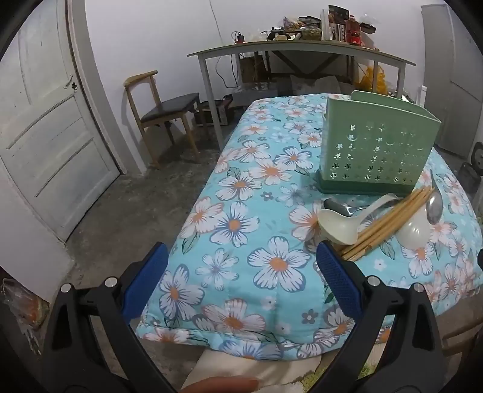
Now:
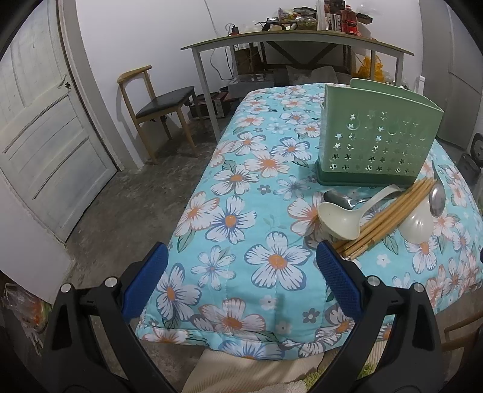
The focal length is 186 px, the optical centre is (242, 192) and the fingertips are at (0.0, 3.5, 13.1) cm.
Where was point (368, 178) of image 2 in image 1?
[367, 186]
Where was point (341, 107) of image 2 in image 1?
[341, 119]
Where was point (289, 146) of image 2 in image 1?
[292, 155]
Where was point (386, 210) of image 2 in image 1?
[384, 217]
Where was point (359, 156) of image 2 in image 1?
[358, 166]
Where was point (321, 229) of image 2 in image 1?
[320, 234]
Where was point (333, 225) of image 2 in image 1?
[332, 231]
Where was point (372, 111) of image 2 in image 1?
[371, 123]
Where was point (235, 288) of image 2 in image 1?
[237, 289]
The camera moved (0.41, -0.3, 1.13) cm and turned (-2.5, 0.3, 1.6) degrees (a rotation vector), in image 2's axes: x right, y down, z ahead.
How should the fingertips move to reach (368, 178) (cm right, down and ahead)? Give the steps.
Match in image 1: (367, 186)
Lens distortion: too large to triangulate
Estimated depth: about 22.8 cm
Right of the camera: about 18.6 cm
Down from the camera: about -2.1 cm
Offset = (right, down, depth) - fingertips = (18.6, -2.1, 22.8) - (0.0, 3.5, 13.1) = (18.6, -5.6, 9.7) cm
Between the fingers? no
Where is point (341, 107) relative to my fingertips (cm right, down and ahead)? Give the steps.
Match in image 1: (341, 119)
Lens distortion: too large to triangulate
Estimated depth: about 16.8 cm
Right of the camera: about 10.8 cm
Down from the camera: about -9.3 cm
Offset = (right, down, depth) - fingertips = (10.8, -9.3, 16.8) - (0.0, 3.5, 13.1) = (10.8, -12.8, 3.7) cm
Between the fingers? no
